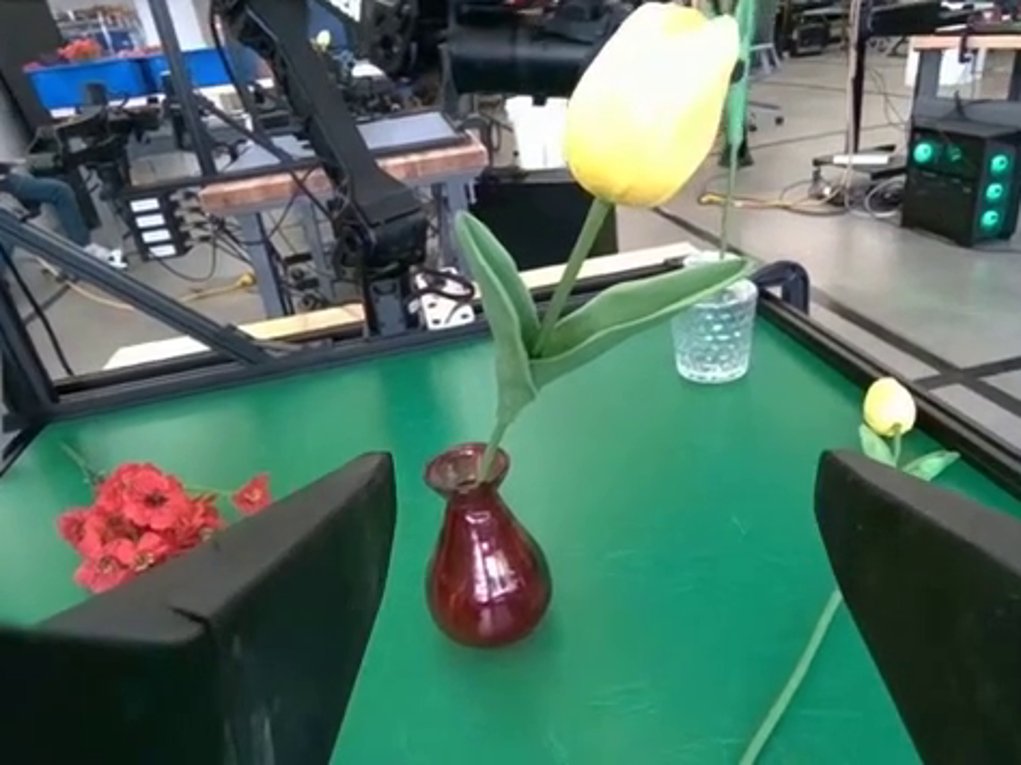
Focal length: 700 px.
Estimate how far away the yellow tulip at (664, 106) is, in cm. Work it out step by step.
Physical size ≈ 3.5 cm
Edges: (577, 84), (721, 122)
Apparent size = √((721 − 577)² + (122 − 84)²) = 149 px
Distance = focal length × physical size / apparent size = 700 × 3.5 / 149 = 16.4 cm
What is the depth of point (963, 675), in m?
0.076
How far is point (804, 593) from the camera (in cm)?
37.8
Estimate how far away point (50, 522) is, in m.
0.537
